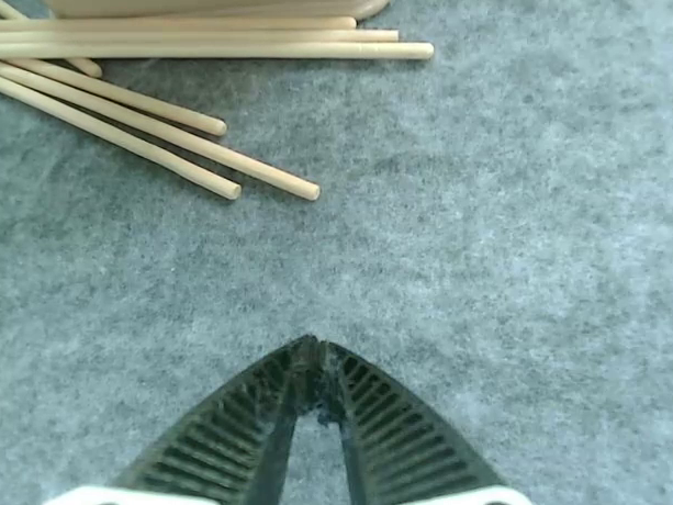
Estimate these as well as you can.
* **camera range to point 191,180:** 7 in
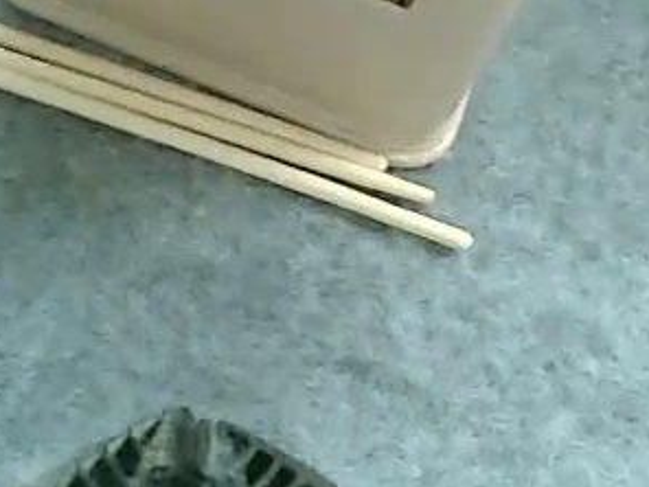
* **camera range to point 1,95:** 10 in
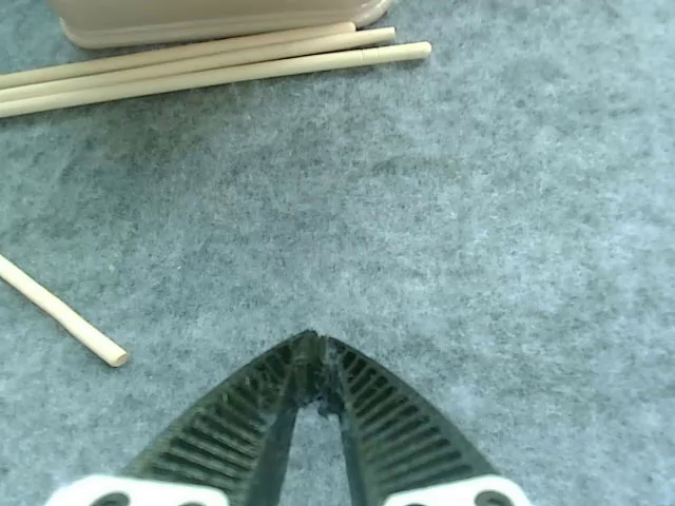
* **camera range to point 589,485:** 5 in
